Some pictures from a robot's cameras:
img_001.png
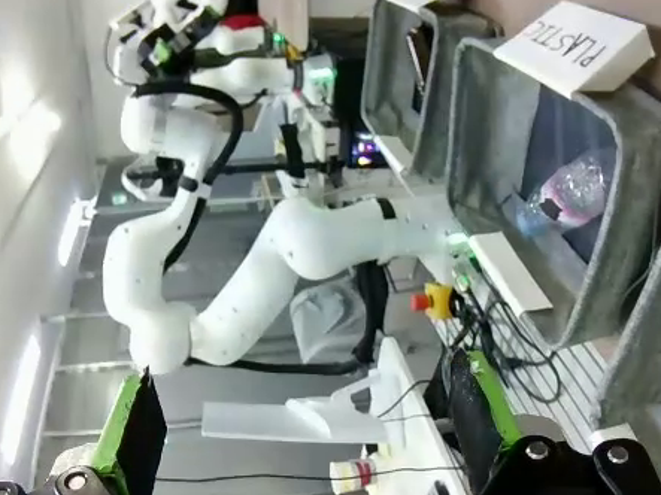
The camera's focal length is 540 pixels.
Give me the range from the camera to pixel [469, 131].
0.619 meters

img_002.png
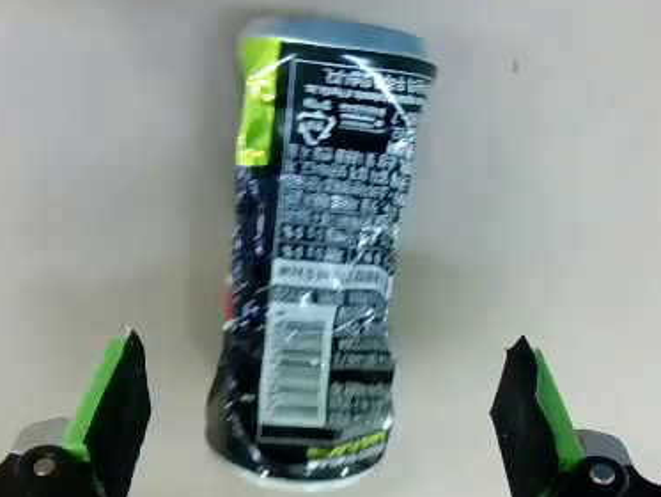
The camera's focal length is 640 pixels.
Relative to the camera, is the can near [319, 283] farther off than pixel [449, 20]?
no

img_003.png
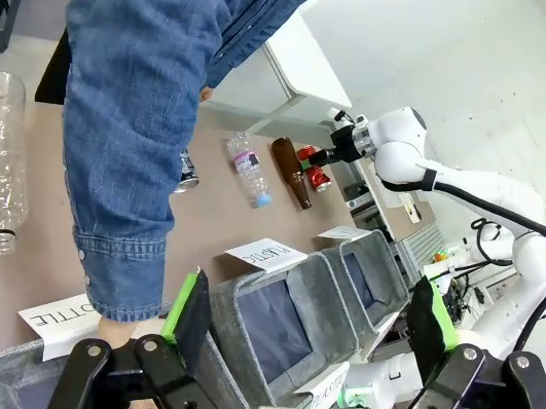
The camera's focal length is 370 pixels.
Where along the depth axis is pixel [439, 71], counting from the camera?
3.336 meters

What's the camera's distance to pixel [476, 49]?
3.092 meters

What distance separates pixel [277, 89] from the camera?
2.714 meters

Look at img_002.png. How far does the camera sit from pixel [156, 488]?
0.201 meters

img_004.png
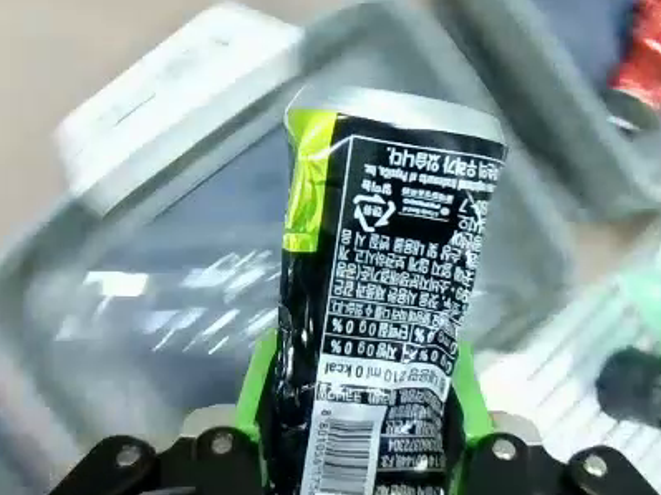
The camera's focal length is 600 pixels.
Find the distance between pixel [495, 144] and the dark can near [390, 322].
0.041 meters

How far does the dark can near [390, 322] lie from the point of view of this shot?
0.121 meters

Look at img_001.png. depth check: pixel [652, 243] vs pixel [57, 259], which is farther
pixel [57, 259]

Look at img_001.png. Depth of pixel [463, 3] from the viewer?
0.707 meters

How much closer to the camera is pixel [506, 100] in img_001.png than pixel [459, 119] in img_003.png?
2.651 meters

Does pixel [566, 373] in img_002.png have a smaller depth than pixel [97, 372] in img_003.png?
no

